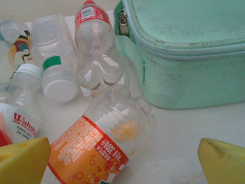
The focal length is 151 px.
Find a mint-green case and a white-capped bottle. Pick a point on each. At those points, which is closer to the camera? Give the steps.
Mint-green case: at (183, 57), depth: about 12.1 cm
White-capped bottle: at (57, 72), depth: about 18.0 cm
Comparison: 12.1 < 18.0
Answer: mint-green case
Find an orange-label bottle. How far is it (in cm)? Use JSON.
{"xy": [103, 145], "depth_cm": 11.1}
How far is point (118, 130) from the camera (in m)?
0.117
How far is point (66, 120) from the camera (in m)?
0.188
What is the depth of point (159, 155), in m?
0.150
